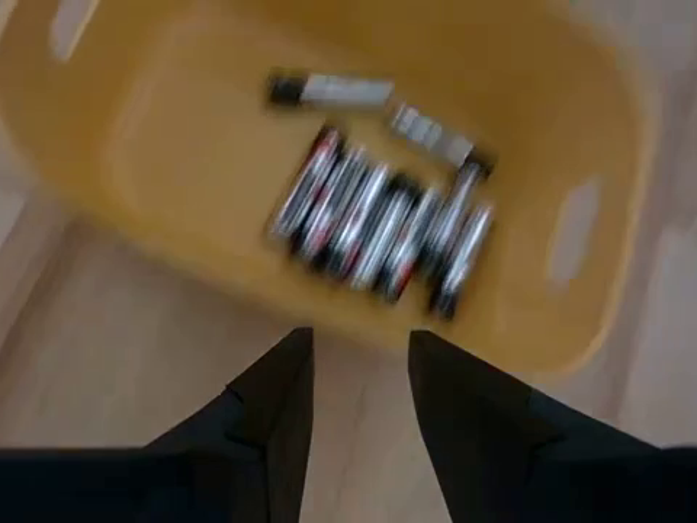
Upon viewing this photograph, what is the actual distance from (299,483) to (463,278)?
106 mm

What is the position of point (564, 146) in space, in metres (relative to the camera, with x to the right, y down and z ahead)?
(0.072, -0.039, 0.162)

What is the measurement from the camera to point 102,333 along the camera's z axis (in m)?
0.14

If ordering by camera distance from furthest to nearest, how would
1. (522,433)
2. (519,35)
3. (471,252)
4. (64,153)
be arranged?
1. (471,252)
2. (519,35)
3. (64,153)
4. (522,433)

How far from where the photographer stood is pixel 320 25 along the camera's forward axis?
6.55 inches

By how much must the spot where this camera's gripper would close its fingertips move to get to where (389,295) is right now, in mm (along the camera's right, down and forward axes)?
(11, -9, 54)

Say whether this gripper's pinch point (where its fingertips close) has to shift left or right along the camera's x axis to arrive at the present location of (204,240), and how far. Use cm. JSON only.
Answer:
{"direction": "left", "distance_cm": 5.0}

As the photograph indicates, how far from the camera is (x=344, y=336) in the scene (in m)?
0.16

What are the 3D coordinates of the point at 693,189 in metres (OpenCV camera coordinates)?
(0.161, -0.033, 0.229)

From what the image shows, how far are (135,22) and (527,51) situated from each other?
12.6cm

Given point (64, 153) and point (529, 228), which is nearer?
point (64, 153)

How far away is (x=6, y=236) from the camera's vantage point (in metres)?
0.13

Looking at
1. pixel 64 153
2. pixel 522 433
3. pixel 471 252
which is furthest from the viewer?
pixel 471 252

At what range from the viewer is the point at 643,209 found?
8.55 inches

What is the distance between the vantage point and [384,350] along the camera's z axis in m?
0.15

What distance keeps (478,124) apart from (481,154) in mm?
11

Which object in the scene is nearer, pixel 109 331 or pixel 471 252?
pixel 109 331

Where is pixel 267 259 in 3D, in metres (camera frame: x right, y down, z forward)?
(-0.027, -0.001, 0.158)

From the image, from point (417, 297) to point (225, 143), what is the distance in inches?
3.37

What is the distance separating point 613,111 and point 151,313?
0.15 metres

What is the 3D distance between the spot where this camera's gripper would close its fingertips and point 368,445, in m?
0.07

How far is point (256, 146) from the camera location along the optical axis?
0.16 meters

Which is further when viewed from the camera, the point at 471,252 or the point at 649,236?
the point at 649,236

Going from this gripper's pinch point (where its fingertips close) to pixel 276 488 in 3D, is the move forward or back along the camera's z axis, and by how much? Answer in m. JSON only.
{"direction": "back", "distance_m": 0.048}

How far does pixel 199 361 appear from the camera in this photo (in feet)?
0.48

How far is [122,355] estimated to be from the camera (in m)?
0.14

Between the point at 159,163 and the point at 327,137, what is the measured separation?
0.190ft
